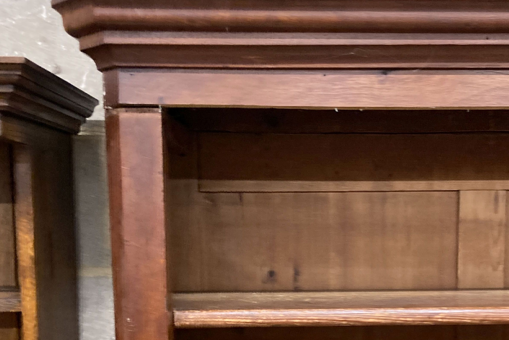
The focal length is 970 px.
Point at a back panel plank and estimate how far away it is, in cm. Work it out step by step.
Position in the image: (312, 241)
Edge pixels: (170, 241), (453, 241)
Span in the image = 453 - 170 = 283 px
Actual span ≈ 42.0 cm
Distance from the camera = focal length * actual span / span in the image = 970 * 42.0 / 283 = 144.0 cm
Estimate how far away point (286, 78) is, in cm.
114.5
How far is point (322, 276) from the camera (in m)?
1.449
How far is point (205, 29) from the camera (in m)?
1.115
